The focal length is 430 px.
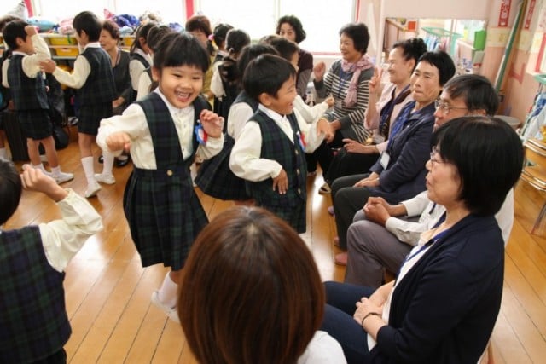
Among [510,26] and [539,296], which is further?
[510,26]

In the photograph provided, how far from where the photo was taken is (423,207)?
2059mm

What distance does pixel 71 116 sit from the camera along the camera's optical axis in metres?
5.14

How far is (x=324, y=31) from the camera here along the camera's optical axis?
6.18 m

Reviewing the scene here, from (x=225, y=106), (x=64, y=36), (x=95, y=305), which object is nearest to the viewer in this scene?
(x=95, y=305)

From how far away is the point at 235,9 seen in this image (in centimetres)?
619

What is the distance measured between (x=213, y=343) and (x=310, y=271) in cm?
20

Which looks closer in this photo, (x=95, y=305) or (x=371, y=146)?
(x=95, y=305)

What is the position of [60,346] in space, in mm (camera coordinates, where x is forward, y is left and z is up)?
(1312, 644, -500)

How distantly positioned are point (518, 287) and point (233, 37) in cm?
244

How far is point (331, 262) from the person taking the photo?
2.62 m

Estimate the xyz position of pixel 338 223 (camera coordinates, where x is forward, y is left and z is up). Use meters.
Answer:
(2.65, -0.40, -0.26)

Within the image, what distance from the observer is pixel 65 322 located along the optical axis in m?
1.32

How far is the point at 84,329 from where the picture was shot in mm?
2059

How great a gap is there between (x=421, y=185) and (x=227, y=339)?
1.67m

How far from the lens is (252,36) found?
6.15m

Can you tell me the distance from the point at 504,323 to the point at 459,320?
1264 millimetres

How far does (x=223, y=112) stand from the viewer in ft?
11.2

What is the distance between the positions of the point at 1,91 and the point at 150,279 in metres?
2.98

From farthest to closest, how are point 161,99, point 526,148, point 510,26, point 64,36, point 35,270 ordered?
point 64,36, point 510,26, point 526,148, point 161,99, point 35,270

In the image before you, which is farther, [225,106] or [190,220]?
[225,106]

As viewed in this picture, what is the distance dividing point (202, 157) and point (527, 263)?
6.74 ft

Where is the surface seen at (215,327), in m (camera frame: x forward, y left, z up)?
(0.72, 0.10, -0.24)
